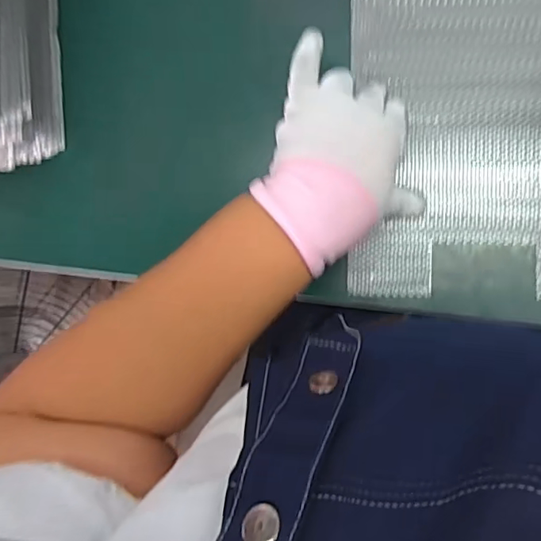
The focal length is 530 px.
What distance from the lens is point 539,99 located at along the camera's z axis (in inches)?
14.36

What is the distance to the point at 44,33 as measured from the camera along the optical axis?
1.456ft

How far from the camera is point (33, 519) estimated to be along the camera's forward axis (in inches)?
8.85

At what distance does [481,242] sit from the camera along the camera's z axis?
0.380 m

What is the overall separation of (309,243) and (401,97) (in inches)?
6.52

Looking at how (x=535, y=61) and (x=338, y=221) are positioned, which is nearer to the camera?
(x=338, y=221)

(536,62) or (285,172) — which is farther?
(536,62)

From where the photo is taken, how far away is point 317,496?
0.207 meters

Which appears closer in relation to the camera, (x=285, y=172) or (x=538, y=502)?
(x=538, y=502)

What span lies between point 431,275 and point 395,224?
4.7cm

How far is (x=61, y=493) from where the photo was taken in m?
0.233

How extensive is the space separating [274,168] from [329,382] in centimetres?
14.1

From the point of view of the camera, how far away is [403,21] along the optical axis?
1.259 ft

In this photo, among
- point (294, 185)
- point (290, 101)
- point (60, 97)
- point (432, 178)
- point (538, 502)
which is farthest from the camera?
point (60, 97)

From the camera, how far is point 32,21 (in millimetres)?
424

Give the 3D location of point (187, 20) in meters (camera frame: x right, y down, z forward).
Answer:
(-0.067, -0.206, 0.423)

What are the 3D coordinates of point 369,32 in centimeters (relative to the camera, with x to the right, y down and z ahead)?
(7.7, -18.6, 38.9)

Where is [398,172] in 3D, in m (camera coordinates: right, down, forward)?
(0.099, -0.075, 0.388)

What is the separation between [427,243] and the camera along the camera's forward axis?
0.389 metres

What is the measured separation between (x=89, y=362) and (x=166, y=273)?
6.5 cm

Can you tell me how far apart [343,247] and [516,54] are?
0.210m

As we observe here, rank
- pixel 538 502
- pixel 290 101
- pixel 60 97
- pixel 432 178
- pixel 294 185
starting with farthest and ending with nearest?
1. pixel 60 97
2. pixel 432 178
3. pixel 290 101
4. pixel 294 185
5. pixel 538 502

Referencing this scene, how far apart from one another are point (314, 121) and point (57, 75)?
0.259 meters
